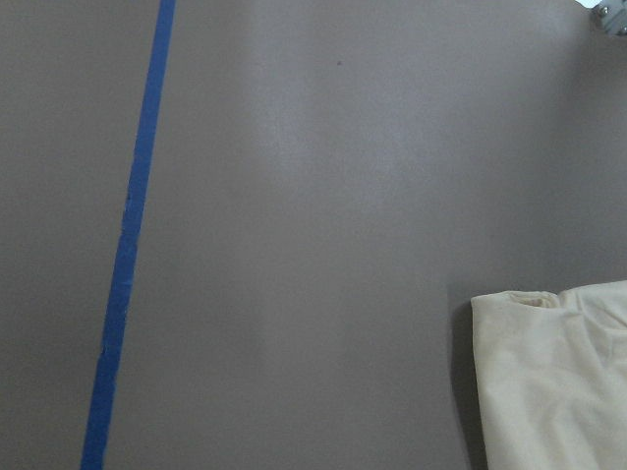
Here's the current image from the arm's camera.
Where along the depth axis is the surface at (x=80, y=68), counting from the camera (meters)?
0.273 m

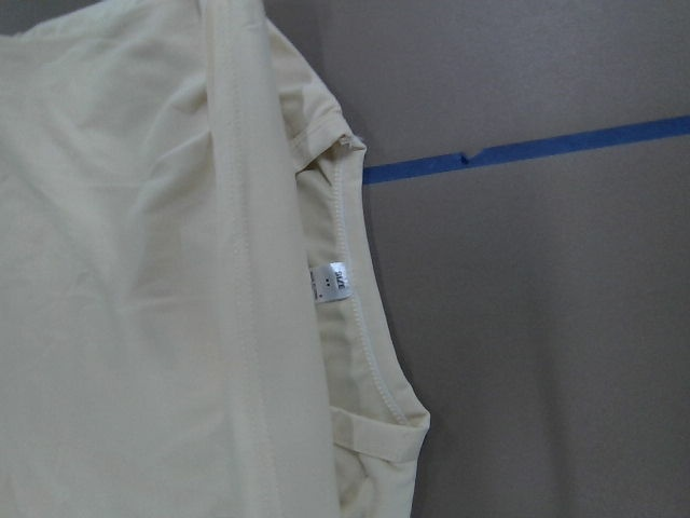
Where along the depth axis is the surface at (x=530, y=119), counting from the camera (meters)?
0.269 m

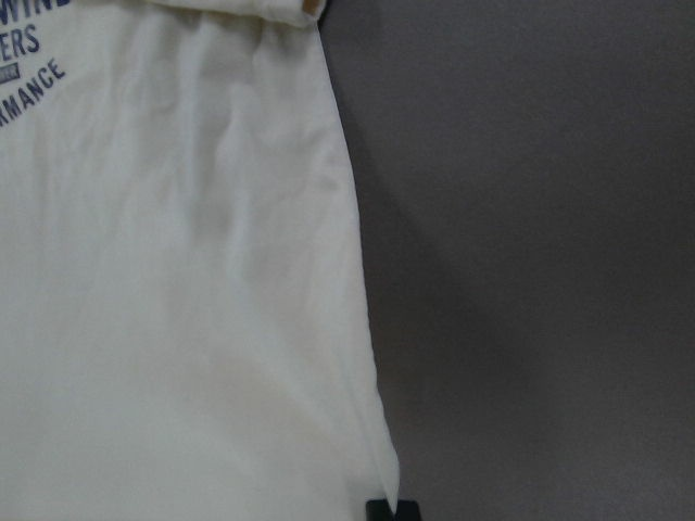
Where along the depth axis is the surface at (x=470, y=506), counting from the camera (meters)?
0.209 m

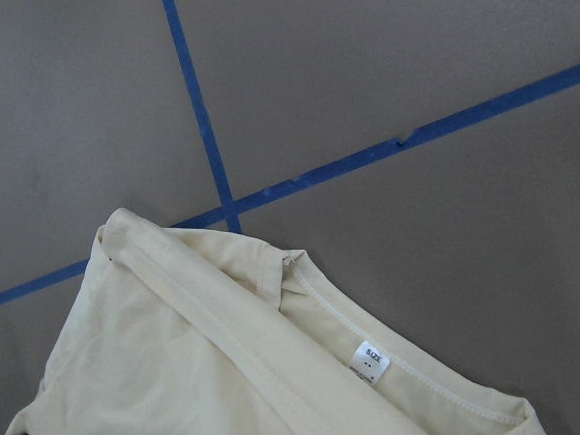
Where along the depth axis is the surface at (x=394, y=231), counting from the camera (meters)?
0.290 m

